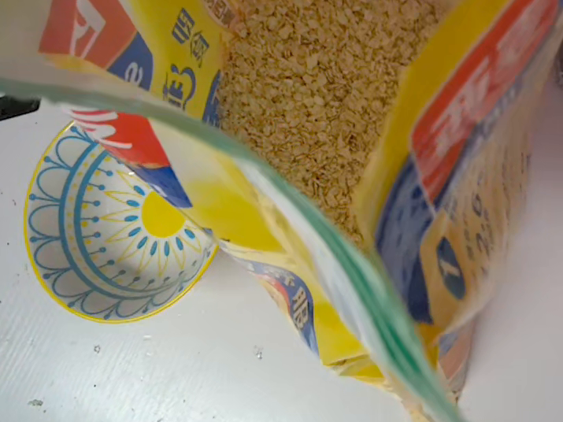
Q: What's the depth to the spot at (420, 138)?
[A] 0.070 m
[B] 0.123 m
[C] 0.040 m
[D] 0.218 m
A: [A]
Q: Not the pixel distance, the real one: how far is the spot at (238, 376) from the spot at (109, 328)?
[A] 0.179 m
[B] 0.092 m
[C] 0.349 m
A: [B]
Q: Distance of the spot at (238, 376) from the lens?
[A] 0.353 m
[B] 0.660 m
[C] 0.188 m
A: [A]
Q: the spot at (23, 290) or the spot at (525, 403) nearer to camera
[A] the spot at (23, 290)
[B] the spot at (525, 403)
A: [B]
Q: What depth would a depth sensor at the camera report for the spot at (109, 328)?
[A] 0.381 m
[B] 0.259 m
[C] 0.560 m
[D] 0.177 m
A: [A]
Q: Pick the farther one: the spot at (332, 390) or the spot at (529, 19).
[A] the spot at (529, 19)
[B] the spot at (332, 390)
A: [B]
Q: Report the point-to-point distance between the spot at (420, 138) and the spot at (332, 390).
[A] 0.185 m
[B] 0.286 m
[C] 0.120 m
A: [B]
